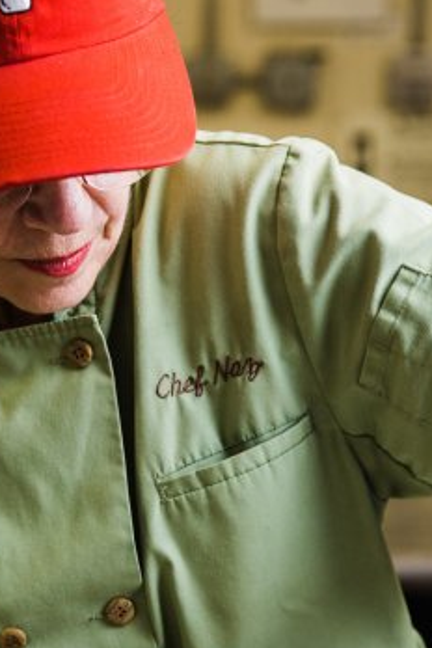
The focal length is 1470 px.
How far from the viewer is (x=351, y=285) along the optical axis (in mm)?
1255

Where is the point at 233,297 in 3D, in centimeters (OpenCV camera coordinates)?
(2, -2, 128)

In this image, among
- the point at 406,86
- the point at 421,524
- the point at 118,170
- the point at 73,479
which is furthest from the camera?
the point at 406,86

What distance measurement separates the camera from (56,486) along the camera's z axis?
125 cm

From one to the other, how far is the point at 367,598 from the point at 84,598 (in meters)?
0.26

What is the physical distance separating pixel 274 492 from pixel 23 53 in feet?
1.46

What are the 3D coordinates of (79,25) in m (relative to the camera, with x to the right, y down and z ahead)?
(-0.10, -0.22, 1.08)

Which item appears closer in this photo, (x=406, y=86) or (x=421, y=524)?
(x=421, y=524)

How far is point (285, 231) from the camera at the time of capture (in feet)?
4.15

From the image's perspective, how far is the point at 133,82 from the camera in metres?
1.10

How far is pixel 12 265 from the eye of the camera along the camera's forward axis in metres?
1.16

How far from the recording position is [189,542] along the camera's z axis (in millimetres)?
1273

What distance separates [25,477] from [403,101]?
318 cm

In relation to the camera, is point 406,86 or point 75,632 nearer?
point 75,632

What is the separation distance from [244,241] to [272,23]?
3.08 meters

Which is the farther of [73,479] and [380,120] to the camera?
[380,120]

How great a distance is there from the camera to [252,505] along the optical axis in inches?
50.2

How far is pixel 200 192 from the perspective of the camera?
1.30 metres

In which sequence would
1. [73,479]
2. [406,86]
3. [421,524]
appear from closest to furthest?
[73,479] → [421,524] → [406,86]

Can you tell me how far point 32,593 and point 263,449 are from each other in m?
0.24

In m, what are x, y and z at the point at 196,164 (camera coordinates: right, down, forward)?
(-0.02, -0.14, 1.31)

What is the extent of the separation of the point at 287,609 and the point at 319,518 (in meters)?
0.09

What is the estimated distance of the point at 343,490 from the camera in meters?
1.32
